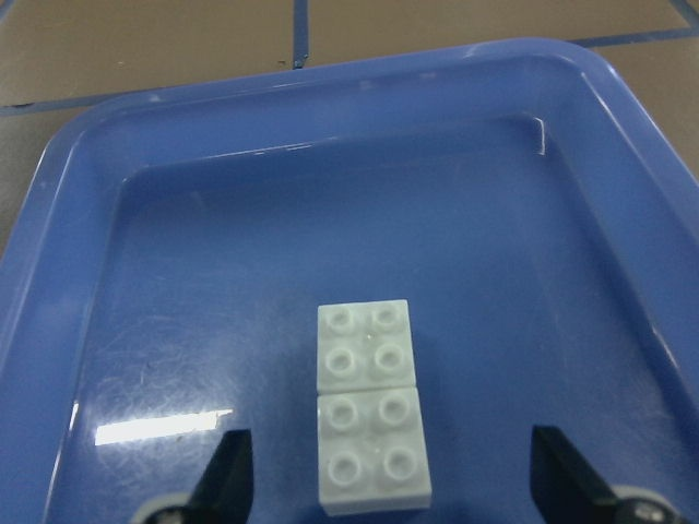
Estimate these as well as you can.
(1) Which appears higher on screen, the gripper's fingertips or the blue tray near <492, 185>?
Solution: the blue tray near <492, 185>
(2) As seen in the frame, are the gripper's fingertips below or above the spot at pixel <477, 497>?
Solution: above
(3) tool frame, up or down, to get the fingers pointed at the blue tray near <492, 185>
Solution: up
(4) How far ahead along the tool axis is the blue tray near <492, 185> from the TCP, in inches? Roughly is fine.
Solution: 3 inches
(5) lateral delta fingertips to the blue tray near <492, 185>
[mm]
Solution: 53 millimetres to the right
